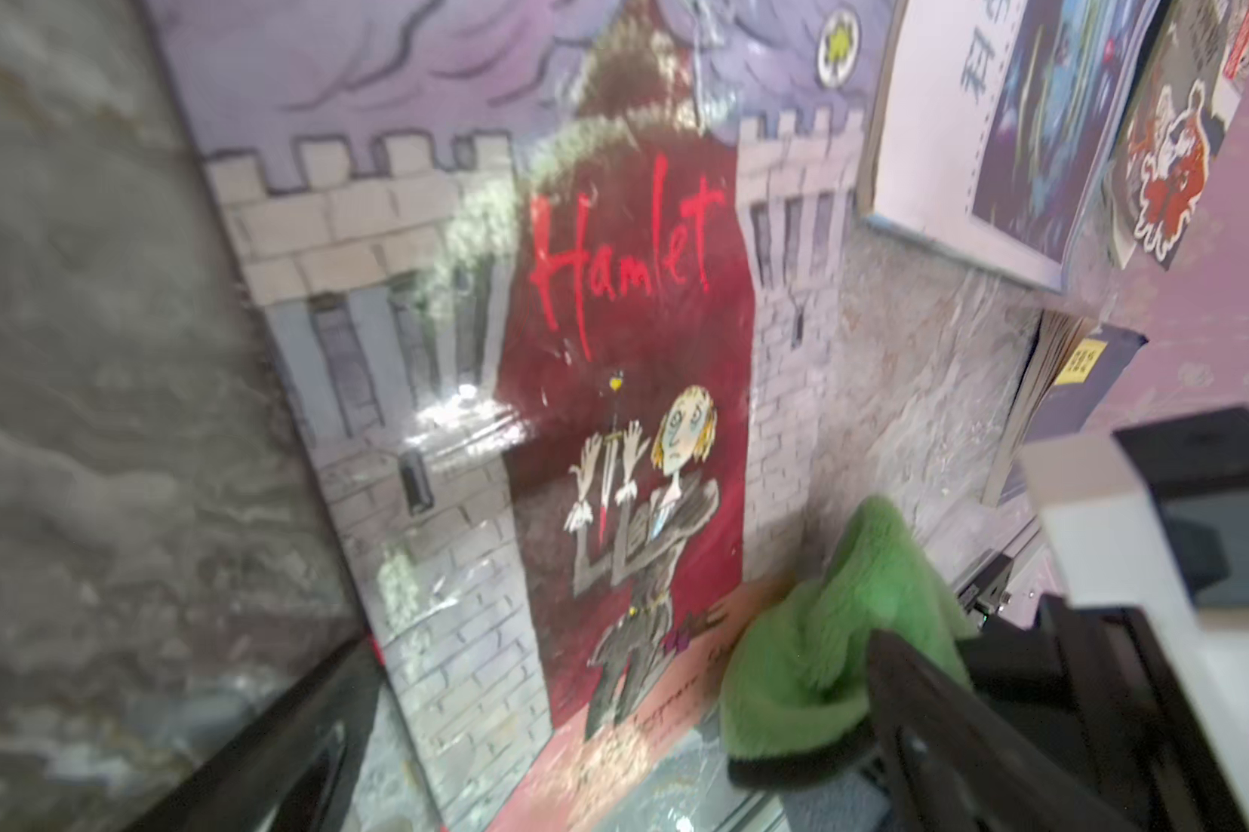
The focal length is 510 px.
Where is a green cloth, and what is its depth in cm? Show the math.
Pixel: (795, 689)
Edges: (721, 722), (940, 577)
Apparent span = sqrt((940 - 721)^2 + (722 - 577)^2) = 263 px
Physical span ≈ 8.6 cm
Distance = focal length * physical span / apparent span = 510 * 8.6 / 263 = 16.7 cm
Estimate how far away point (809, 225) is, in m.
0.15
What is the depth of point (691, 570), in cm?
15.6
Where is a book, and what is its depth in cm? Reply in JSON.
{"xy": [1027, 7], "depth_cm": 18.9}
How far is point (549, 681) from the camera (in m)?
0.13
